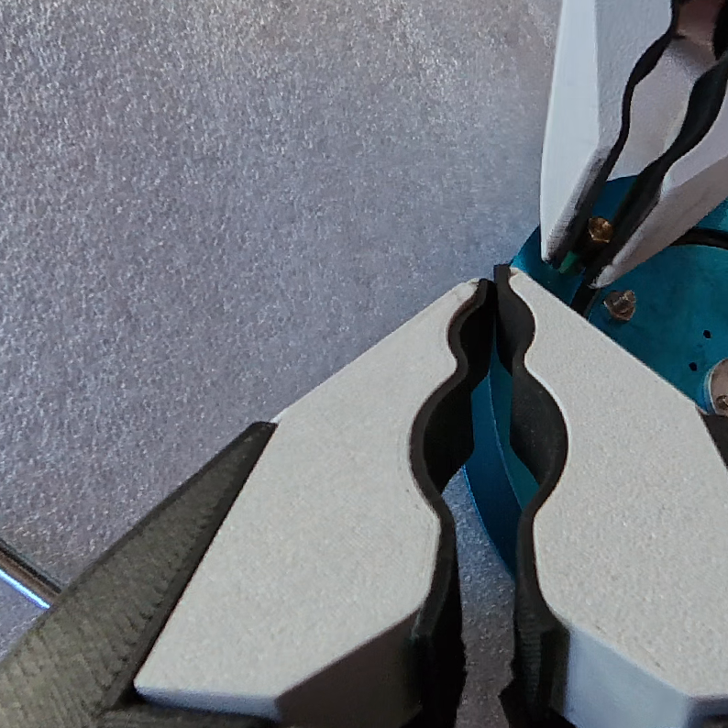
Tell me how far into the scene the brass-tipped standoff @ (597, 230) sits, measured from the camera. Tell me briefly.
The z-distance from the camera to the brass-tipped standoff @ (597, 230) is 14.8 centimeters.
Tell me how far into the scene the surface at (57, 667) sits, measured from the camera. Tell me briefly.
The z-distance from the camera to the surface at (57, 667) is 7.4 centimeters.
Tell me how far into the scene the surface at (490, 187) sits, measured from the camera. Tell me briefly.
The z-distance from the camera to the surface at (490, 187) is 18.6 centimeters.
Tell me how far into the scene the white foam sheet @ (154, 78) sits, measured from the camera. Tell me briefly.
The z-distance from the camera to the white foam sheet @ (154, 78) is 17.3 centimeters.
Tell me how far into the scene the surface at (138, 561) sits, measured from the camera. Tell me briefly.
The z-distance from the camera to the surface at (138, 561) is 8.3 centimeters.
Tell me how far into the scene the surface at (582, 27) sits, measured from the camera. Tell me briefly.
The z-distance from the camera to the surface at (582, 27) is 13.8 centimeters.
